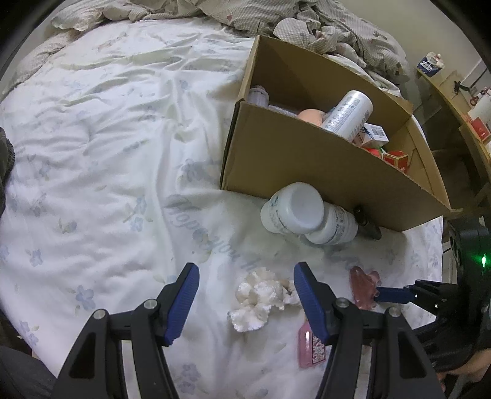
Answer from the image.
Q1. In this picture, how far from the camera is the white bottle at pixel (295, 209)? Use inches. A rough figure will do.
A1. 5 in

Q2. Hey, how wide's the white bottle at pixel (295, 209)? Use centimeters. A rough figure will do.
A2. 4 cm

